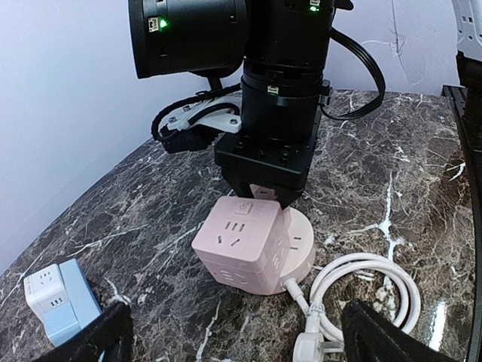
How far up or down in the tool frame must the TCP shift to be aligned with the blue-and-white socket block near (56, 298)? down by 13.8cm
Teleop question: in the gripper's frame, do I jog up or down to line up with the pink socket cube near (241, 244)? down
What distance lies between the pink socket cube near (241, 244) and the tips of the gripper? 9.4cm
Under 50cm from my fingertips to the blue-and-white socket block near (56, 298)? yes
